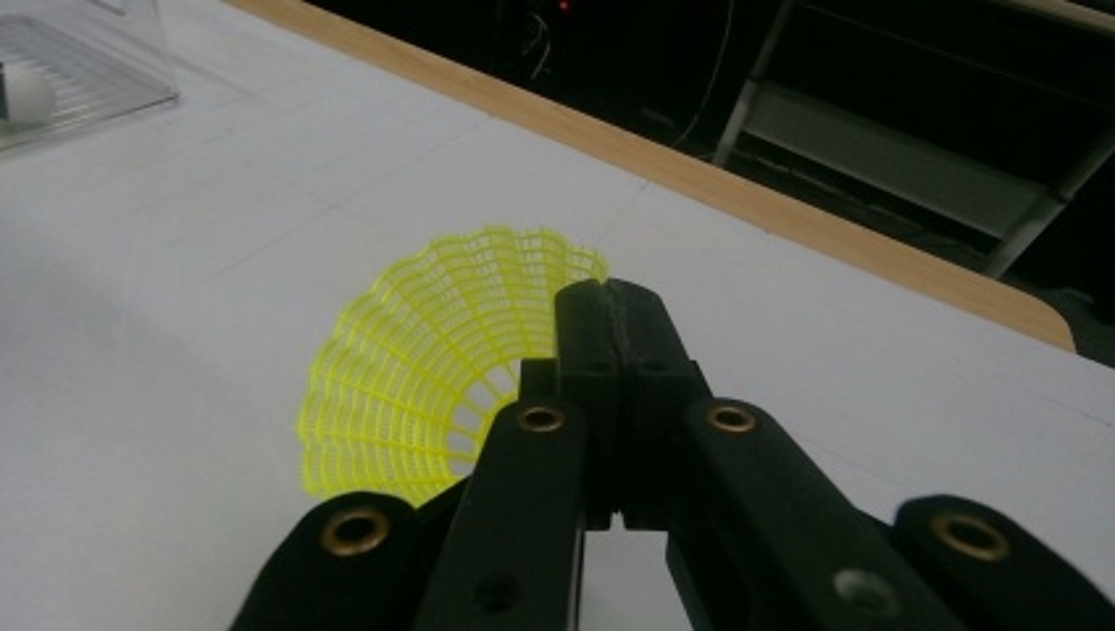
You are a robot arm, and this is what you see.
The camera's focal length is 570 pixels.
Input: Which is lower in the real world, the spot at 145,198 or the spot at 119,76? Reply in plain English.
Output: Of the spot at 145,198 and the spot at 119,76, the spot at 145,198 is lower.
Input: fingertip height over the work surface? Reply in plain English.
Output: To bring its tips level with the work surface, the hand must descend 9.6 cm.
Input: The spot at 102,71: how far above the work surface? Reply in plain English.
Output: The spot at 102,71 is 2.4 cm above the work surface.
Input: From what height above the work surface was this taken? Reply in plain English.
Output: The camera is 17.5 cm above the work surface.
